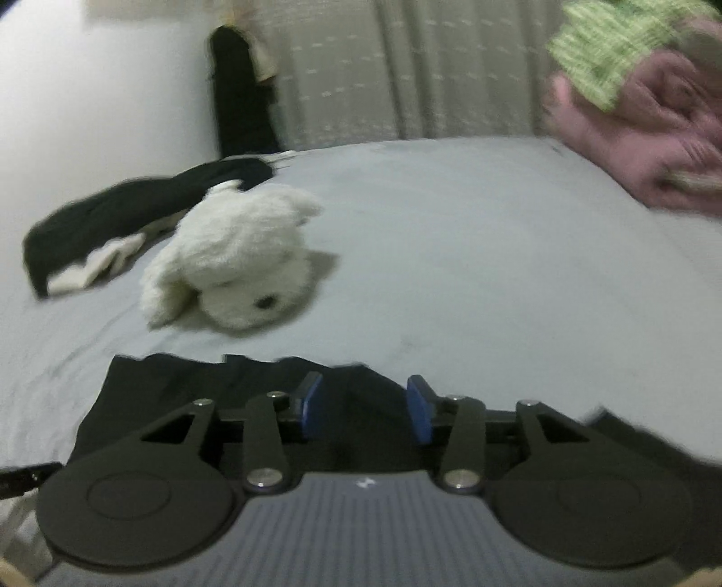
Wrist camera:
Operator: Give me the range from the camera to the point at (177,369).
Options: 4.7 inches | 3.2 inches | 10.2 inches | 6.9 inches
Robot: 10.2 inches
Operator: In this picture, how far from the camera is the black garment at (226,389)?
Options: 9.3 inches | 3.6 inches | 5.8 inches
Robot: 9.3 inches
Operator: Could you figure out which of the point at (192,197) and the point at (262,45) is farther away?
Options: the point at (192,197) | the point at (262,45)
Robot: the point at (262,45)
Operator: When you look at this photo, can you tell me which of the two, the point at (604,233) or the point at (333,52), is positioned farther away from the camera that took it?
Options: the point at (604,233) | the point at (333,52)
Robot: the point at (333,52)
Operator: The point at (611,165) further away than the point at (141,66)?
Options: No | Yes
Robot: No
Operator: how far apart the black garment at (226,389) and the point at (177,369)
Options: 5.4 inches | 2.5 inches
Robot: 2.5 inches
